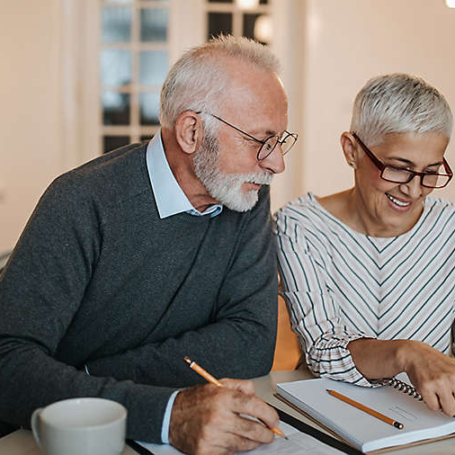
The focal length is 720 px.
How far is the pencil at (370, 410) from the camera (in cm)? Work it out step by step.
Opposite edges: (326, 389), (403, 428)
Physical size across the line of sight: about 15.1 cm
Apparent size = sqrt((403 - 326)^2 + (428 - 389)^2) = 86 px
Distance from the camera = focal length * physical size / apparent size = 720 * 15.1 / 86 = 126.4 cm
